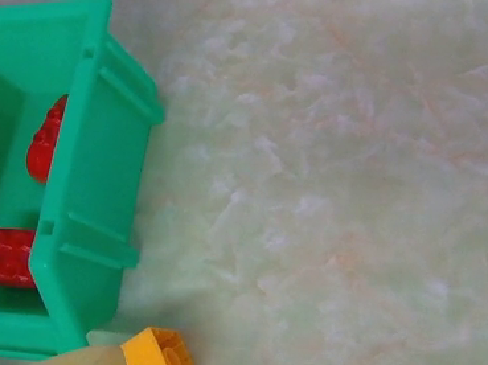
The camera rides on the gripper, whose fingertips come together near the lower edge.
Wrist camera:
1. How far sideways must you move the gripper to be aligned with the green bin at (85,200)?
10.9 cm left
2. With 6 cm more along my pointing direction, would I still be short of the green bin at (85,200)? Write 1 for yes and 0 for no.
1
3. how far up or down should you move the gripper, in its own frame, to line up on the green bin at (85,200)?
4.9 cm down
